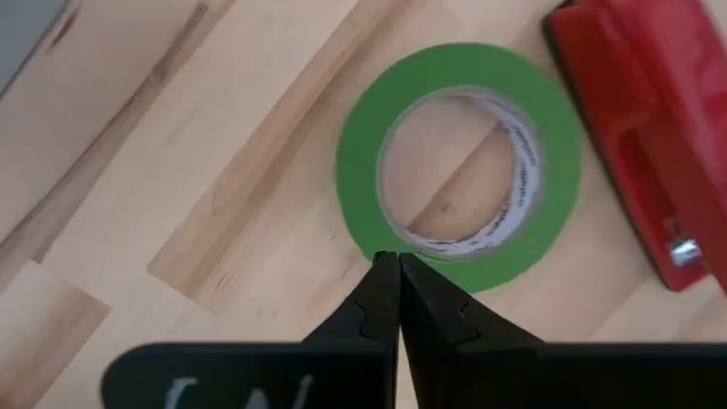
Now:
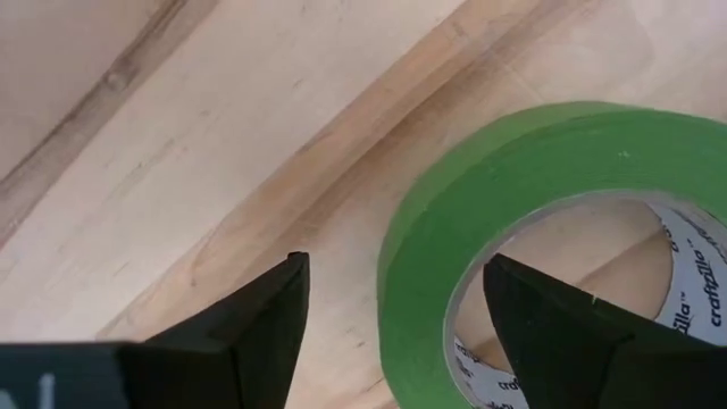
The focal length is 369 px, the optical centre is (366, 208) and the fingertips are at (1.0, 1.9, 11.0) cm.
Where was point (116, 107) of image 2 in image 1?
[155, 97]
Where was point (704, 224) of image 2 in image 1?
[502, 104]
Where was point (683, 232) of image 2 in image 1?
[504, 116]
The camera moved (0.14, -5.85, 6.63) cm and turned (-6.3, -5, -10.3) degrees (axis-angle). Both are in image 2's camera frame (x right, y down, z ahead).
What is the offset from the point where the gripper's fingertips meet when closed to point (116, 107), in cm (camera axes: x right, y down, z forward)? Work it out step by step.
Match in image 1: (155, 97)
Lens distortion: small
With the camera's turn undone = (155, 97) rotated by (6.3, 5, 10.3) degrees = (214, 23)
Shift in x = 214 − 116 = 98 px
Pixels from centre = 214 − 366 = -152 px
Depth = (focal length × move right − pixels from centre × move ahead) / shift = (369 × 0.14 − (-152) × 6.63) / 98 = (51.66 − (-1007.76)) / 98 = 1059.42 / 98 = 10.8 cm
Right of the camera = (x − centre x) × depth / focal length = (116 − 366) × 10.8 / 369 = -7.3 cm
Down from the camera = (y − centre y) × depth / focal length = (107 − 208) × 10.8 / 369 = -3.0 cm
From the fingertips = (right, down, depth) − fingertips = (-7.3, -3.0, 10.8) − (1.0, 1.9, 11.0) = (-8.3, -4.9, -0.2) cm
Between the fingers? no
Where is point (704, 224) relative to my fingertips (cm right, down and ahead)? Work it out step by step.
Match in image 1: (502, 104)
Lens distortion: small
With the camera's turn undone = (502, 104) rotated by (6.3, 5, 10.3) degrees = (567, 85)
Shift in y = 85 − 224 = -139 px
Pixels from centre = 85 − 208 = -123 px
Depth = (focal length × move down − pixels from centre × move ahead) / shift = (369 × (-5.85) − (-123) × 6.63) / (-139) = (-2158.65 − (-815.49)) / (-139) = -1343.16 / (-139) = 9.7 cm
Right of the camera ≈ 9.1 cm
Down from the camera ≈ 0.4 cm
From the fingertips = (right, down, depth) − fingertips = (9.1, 0.4, 9.7) − (1.0, 1.9, 11.0) = (8.1, -1.5, -1.3) cm
Between the fingers? no
